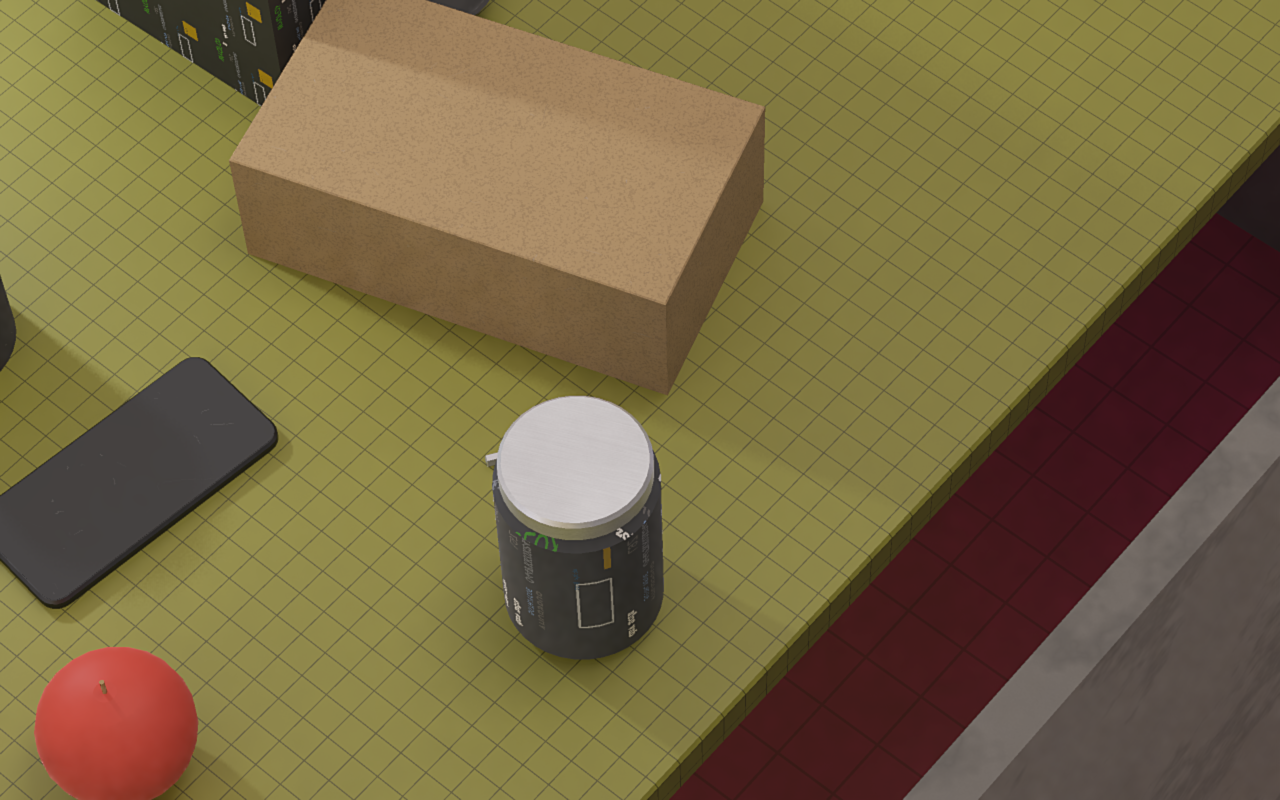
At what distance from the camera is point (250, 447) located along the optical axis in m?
1.768

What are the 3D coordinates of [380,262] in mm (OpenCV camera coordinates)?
(-142, -75, 1798)

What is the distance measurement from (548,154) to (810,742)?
2.497 feet

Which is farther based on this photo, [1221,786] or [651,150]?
[651,150]

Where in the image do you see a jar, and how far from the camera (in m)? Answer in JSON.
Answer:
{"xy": [579, 527], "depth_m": 1.591}

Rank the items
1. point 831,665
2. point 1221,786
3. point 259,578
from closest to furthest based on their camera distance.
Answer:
point 1221,786 < point 259,578 < point 831,665

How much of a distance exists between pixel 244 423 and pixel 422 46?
9.13 inches

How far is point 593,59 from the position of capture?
1.808 meters

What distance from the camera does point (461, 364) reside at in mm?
1804

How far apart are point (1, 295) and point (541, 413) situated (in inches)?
13.49

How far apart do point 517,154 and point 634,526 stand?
0.262 meters

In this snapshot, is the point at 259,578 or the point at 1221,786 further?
the point at 259,578

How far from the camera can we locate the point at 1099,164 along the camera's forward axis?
1.871m

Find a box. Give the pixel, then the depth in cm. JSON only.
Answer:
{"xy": [503, 183], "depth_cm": 176.3}

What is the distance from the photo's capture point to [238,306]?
1829 mm

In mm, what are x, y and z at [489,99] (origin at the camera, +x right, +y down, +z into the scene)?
(-82, -164, 1794)

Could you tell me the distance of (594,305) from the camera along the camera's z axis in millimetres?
1746

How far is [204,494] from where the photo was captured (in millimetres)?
1753

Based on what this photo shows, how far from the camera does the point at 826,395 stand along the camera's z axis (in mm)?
1789
